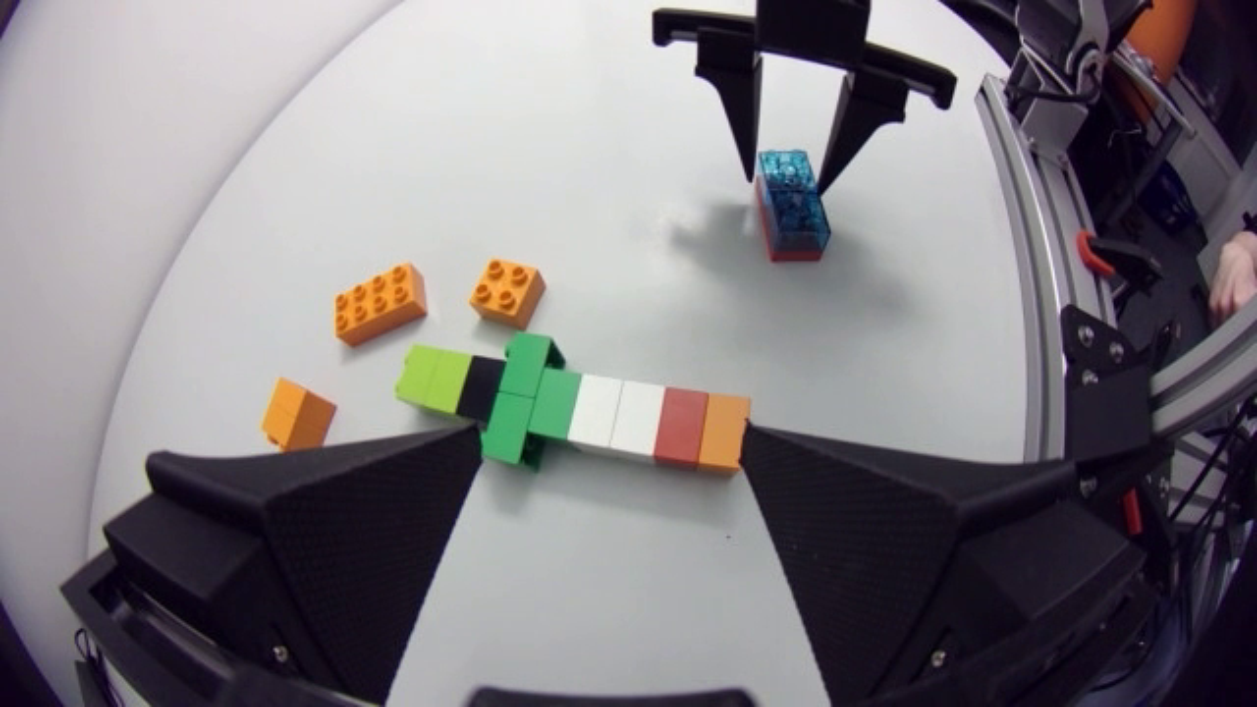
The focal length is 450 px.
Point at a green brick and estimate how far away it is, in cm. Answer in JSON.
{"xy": [560, 381], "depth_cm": 20.1}
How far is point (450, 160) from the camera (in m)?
0.332
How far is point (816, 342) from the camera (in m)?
0.223
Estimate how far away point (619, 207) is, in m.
0.281
